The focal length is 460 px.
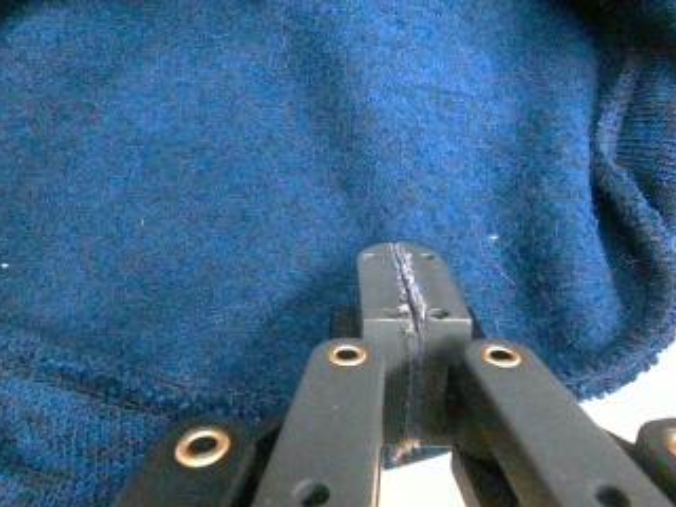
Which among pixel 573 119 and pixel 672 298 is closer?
pixel 672 298

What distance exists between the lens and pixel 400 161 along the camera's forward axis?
0.123m

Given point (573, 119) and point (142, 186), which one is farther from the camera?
point (573, 119)

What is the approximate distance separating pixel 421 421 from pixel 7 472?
81mm

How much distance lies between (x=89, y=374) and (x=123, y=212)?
0.127 ft

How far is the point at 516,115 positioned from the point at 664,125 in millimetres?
42

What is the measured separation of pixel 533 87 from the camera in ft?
0.465

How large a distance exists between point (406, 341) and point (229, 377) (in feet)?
0.145

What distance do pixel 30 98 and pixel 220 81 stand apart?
0.046m

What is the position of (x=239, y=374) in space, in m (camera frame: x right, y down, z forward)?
(-0.022, 0.027, 0.103)

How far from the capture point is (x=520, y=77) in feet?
0.469

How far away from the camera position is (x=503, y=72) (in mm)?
143

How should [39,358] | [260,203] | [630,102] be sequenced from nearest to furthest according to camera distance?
[39,358] < [260,203] < [630,102]

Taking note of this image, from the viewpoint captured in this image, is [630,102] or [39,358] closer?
[39,358]

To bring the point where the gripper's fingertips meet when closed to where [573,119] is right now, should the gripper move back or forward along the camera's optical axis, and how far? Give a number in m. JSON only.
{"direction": "forward", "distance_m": 0.024}

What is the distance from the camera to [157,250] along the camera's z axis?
11.0cm

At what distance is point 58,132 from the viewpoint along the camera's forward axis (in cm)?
11.5

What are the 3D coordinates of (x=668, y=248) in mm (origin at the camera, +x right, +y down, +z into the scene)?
(87, -1, 116)

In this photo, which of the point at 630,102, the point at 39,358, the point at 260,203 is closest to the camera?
the point at 39,358

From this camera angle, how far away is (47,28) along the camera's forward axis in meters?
0.114

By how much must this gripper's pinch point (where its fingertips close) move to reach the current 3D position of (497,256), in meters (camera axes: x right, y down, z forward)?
(0.029, -0.006, 0.010)

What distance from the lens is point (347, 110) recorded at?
0.412ft

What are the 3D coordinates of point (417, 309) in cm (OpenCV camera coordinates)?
(1.4, 1.0, 8.2)

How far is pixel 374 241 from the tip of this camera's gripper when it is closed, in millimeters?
13

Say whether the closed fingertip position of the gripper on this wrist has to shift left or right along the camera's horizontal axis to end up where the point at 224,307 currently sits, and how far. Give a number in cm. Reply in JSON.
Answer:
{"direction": "left", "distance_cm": 4.1}

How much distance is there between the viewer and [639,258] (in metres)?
0.123

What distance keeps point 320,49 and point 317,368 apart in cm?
9.4
